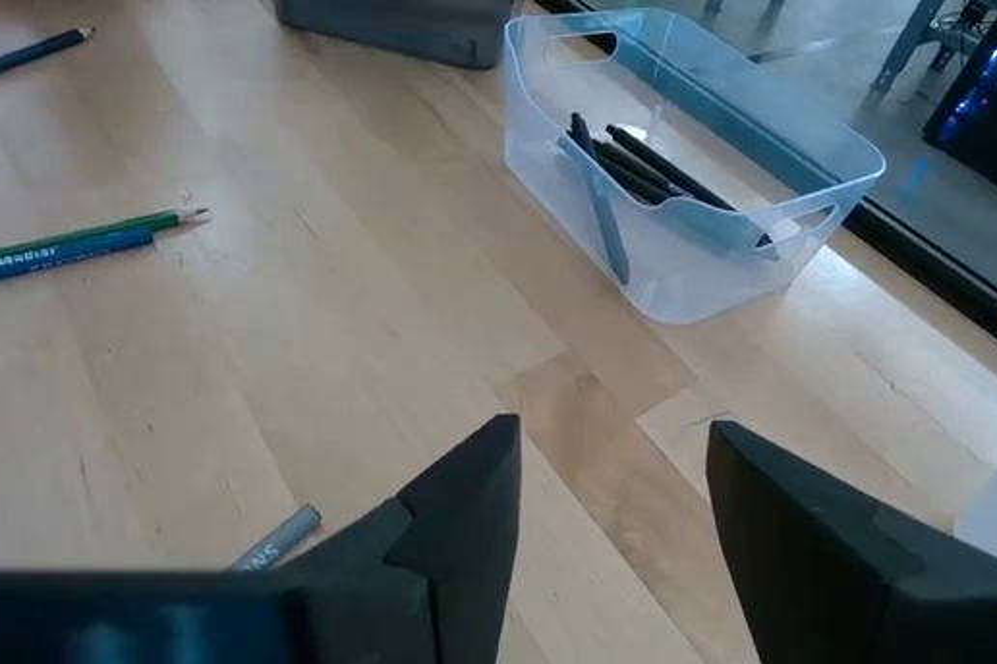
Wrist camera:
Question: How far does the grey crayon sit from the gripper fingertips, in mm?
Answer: around 163 mm

